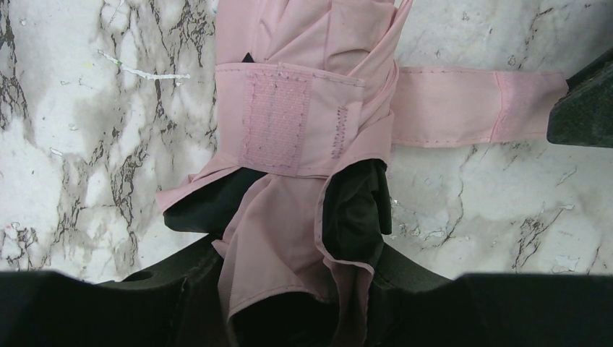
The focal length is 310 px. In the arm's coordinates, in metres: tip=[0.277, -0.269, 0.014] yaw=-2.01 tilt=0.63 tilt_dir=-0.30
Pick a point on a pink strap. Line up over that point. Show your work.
Pink strap: pixel (458, 106)
Where the gripper would land: (295, 211)
Error right in the image ≈ 0.069 m
Error up in the image ≈ 0.051 m
Image right, in the arm's axes = (cos(yaw), sin(yaw)) = (cos(-2.01), sin(-2.01)) = (-0.425, -0.905)
Image up, in the arm's axes = (-sin(yaw), cos(yaw)) = (0.905, -0.425)
Move = error right · image right + error up · image up = 0.069 · (-0.425, -0.905) + 0.051 · (0.905, -0.425) = (0.017, -0.084) m
New position = tip + move = (0.277, -0.269) + (0.017, -0.084) = (0.294, -0.353) m
Distance to move = √(0.017² + (-0.084)²) = 0.086 m
Lined up before moving (within 0.02 m)? 0.086 ≥ 0.02, so no
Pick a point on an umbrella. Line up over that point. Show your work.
Umbrella: pixel (320, 100)
Where the gripper would land: (295, 211)
Error right in the image ≈ 0.014 m
Error up in the image ≈ 0.054 m
Image right, in the arm's axes = (cos(yaw), sin(yaw)) = (cos(-2.01), sin(-2.01)) = (-0.425, -0.905)
Image up, in the arm's axes = (-sin(yaw), cos(yaw)) = (0.905, -0.425)
Move = error right · image right + error up · image up = 0.014 · (-0.425, -0.905) + 0.054 · (0.905, -0.425) = (0.043, -0.036) m
New position = tip + move = (0.277, -0.269) + (0.043, -0.036) = (0.320, -0.305) m
Distance to move = √(0.043² + (-0.036)²) = 0.056 m
Lined up before moving (within 0.02 m)? 0.056 ≥ 0.02, so no
